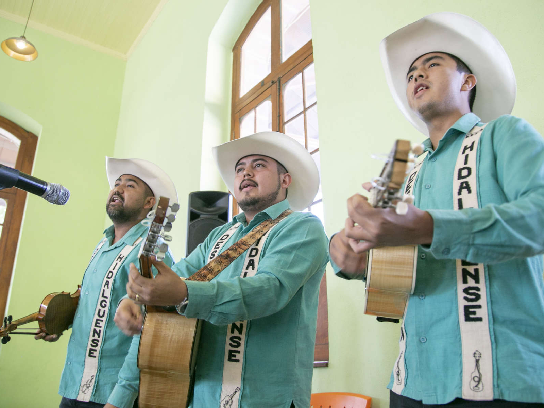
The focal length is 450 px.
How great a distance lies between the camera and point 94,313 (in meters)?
2.16

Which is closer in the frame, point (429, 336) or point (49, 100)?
point (429, 336)

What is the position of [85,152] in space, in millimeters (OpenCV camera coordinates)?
(-2628, -728, 6340)

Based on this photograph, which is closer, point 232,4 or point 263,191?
point 263,191

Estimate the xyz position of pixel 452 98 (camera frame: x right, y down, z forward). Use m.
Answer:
(0.56, -0.33, 1.38)

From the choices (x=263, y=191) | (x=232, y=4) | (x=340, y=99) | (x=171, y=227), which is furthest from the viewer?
(x=232, y=4)

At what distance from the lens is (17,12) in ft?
21.1

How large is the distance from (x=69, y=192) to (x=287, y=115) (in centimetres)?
212

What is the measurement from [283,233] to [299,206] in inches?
24.1

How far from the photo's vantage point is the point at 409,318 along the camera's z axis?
115cm

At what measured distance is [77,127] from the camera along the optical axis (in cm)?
642

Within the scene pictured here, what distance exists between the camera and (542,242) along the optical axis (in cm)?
90

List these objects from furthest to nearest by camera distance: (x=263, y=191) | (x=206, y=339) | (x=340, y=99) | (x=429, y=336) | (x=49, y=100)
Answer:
(x=49, y=100), (x=340, y=99), (x=263, y=191), (x=206, y=339), (x=429, y=336)

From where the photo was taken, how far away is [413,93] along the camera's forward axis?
145 centimetres

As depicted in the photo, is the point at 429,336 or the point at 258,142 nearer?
the point at 429,336

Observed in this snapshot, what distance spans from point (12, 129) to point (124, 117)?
58.8 inches

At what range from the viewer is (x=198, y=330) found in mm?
1512

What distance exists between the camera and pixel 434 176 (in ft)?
4.17

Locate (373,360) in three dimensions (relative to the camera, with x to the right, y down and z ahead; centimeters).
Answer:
(48, 74, 210)

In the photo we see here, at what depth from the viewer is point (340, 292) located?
2.40 meters

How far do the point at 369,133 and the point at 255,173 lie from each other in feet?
2.46

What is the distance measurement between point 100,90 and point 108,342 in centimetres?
565

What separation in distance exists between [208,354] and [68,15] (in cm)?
652
